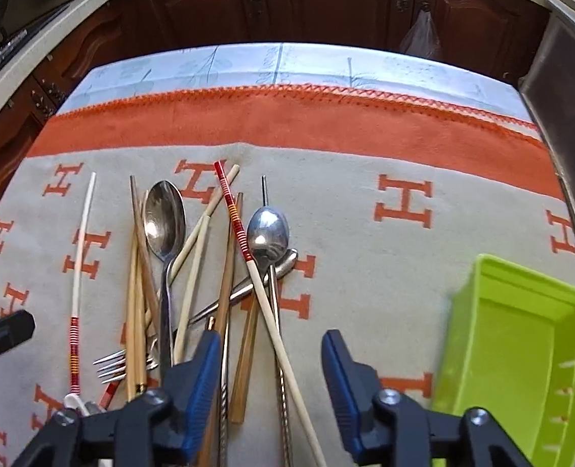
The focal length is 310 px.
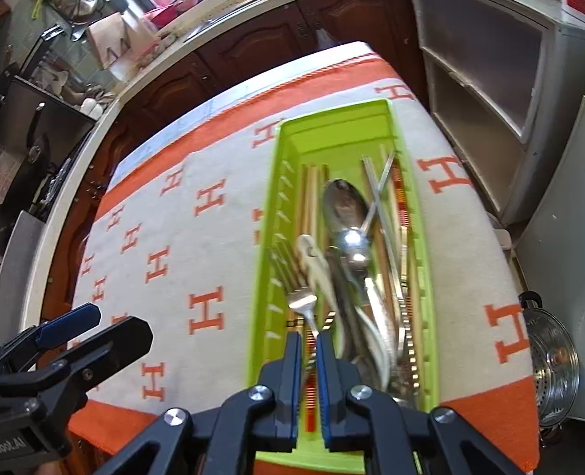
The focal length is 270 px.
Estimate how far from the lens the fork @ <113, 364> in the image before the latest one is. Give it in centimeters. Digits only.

18.1

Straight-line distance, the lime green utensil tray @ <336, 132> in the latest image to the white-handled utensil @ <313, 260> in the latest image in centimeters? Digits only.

15.2

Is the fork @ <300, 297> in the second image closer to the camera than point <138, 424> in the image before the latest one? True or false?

false

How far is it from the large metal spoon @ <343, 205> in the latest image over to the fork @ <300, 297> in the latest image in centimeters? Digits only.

8.0

